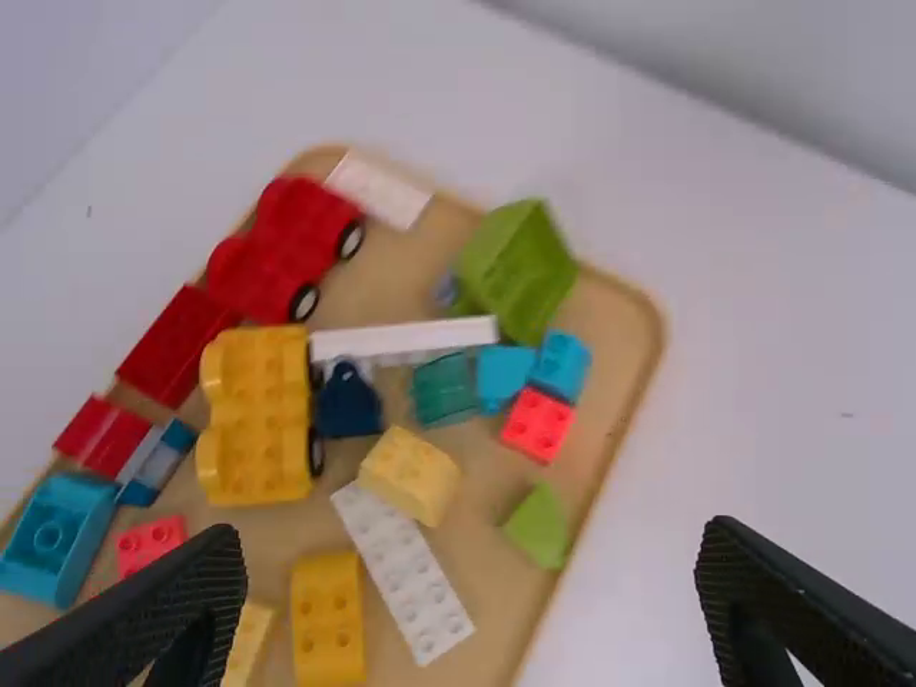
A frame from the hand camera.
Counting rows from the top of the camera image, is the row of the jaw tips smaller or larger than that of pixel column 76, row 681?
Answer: The row number is smaller for the jaw tips.
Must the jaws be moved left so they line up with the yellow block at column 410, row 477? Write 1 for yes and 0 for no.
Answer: 1
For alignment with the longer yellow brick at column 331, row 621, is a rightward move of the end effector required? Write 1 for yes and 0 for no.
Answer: 0
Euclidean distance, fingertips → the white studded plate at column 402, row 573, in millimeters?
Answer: Measured from the fingertips, the white studded plate at column 402, row 573 is 216 mm away.
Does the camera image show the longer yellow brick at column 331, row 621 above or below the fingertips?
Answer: In the camera image, the longer yellow brick at column 331, row 621 is below the fingertips.
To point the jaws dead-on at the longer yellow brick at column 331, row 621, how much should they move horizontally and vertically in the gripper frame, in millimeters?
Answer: To line the gripper up with the longer yellow brick at column 331, row 621 in its own frame, it should move 69 mm left and 167 mm down.
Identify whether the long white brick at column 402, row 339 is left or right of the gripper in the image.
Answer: The long white brick at column 402, row 339 is positioned to the gripper's left.
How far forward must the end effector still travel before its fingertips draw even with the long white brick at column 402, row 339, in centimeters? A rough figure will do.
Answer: The remaining forward travel before the fingers are even with the long white brick at column 402, row 339 is 20 cm.
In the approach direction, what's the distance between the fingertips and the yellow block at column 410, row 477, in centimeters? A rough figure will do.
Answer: Only counting the approach direction, the yellow block at column 410, row 477 is forward of the fingertip plane by 16 cm.
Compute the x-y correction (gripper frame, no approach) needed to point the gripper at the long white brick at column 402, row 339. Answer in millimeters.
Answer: To center the long white brick at column 402, row 339 on the tool axis, the gripper moves 37 mm left and 55 mm down.
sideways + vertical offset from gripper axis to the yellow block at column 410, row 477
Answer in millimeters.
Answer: Aligning the claw with the yellow block at column 410, row 477 in the gripper's own frame takes 31 mm left and 111 mm down.
